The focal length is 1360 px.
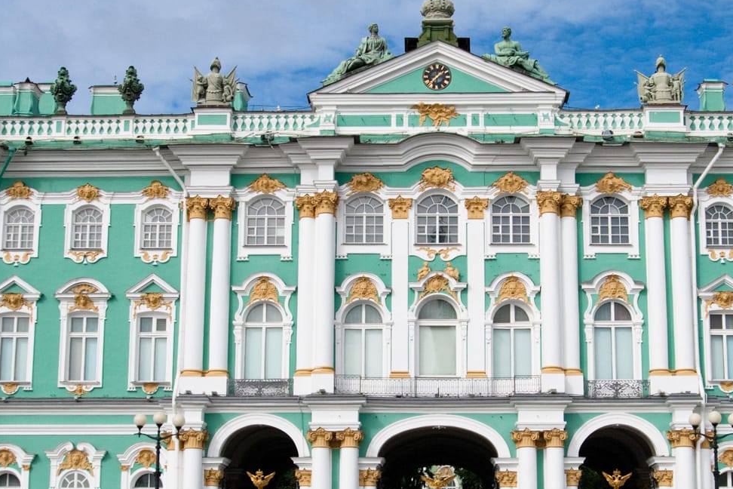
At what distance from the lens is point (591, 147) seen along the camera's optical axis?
1808 inches

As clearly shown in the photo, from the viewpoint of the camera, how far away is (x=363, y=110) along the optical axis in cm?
4764

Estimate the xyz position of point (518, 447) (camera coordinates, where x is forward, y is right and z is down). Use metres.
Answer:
(43.34, 4.89, 6.54)

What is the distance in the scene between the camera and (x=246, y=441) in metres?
47.2

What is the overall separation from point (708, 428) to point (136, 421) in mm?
18811

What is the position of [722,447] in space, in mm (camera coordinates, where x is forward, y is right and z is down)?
(44169, 11737, 6709)

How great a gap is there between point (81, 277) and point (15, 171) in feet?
15.0

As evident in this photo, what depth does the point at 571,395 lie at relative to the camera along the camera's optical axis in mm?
43823

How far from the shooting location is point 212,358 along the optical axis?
45.6 metres

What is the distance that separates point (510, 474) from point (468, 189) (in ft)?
32.3

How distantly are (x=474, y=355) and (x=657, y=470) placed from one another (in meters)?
7.04

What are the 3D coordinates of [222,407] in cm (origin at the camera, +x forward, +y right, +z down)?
(4472, -470, 533)

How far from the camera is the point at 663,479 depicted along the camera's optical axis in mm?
43597

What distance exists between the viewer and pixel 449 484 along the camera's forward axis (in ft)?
156

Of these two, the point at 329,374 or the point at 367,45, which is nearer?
the point at 329,374

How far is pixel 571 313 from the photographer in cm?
4488

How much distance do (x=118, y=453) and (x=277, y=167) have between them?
11076 millimetres

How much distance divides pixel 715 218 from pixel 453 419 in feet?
38.1

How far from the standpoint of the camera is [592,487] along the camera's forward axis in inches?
2368
